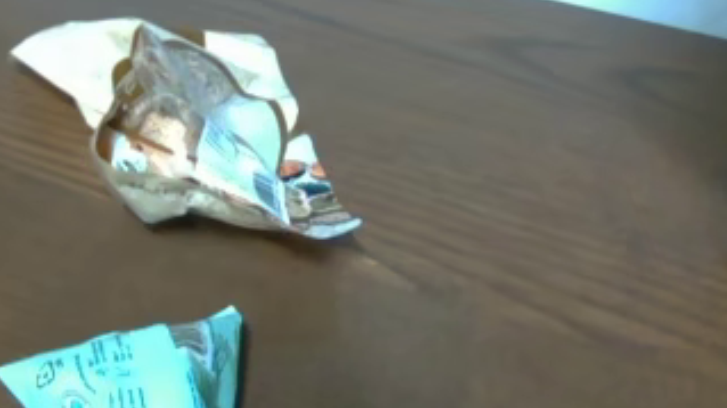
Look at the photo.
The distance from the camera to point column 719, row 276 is 14.2 inches.
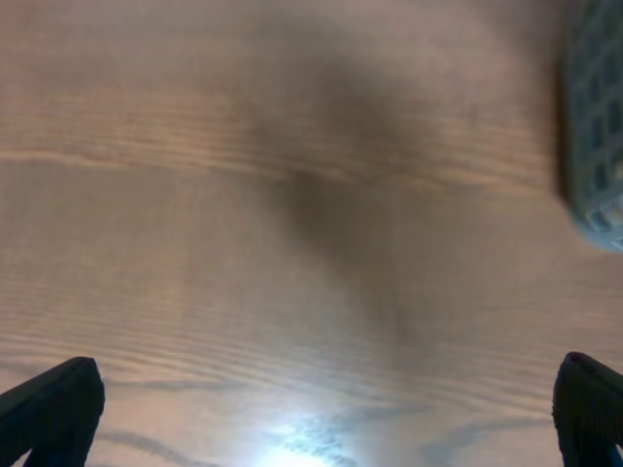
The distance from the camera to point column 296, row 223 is 14.7 inches.
